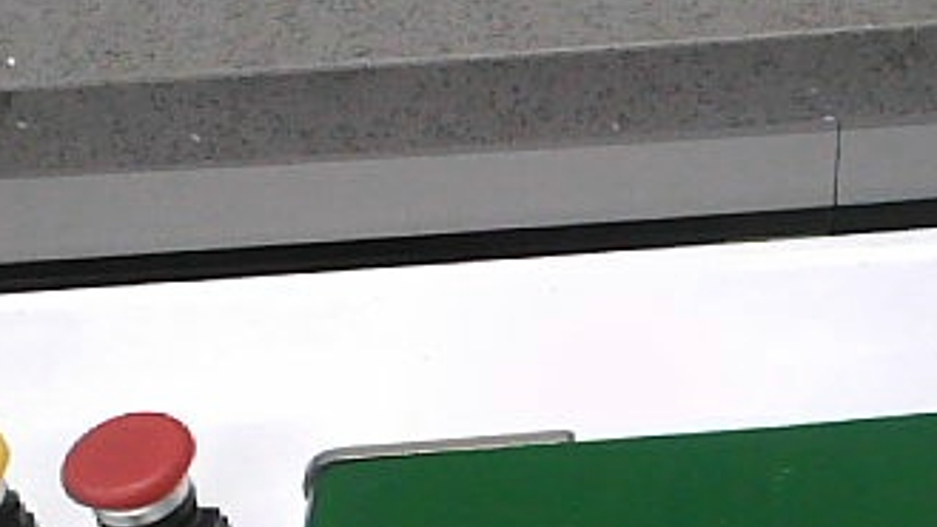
### To pick up the red button located at [132, 460], how wide is it across (cm)? Use a full sentence.
The red button located at [132, 460] is roughly 3.7 cm across.

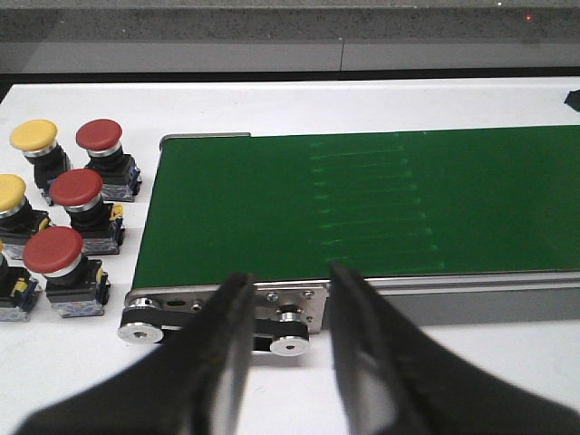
### To pick up the yellow button located at [33, 135], how wide is it across (cm)? Use a full sentence.
The yellow button located at [33, 135] is roughly 3.6 cm across.

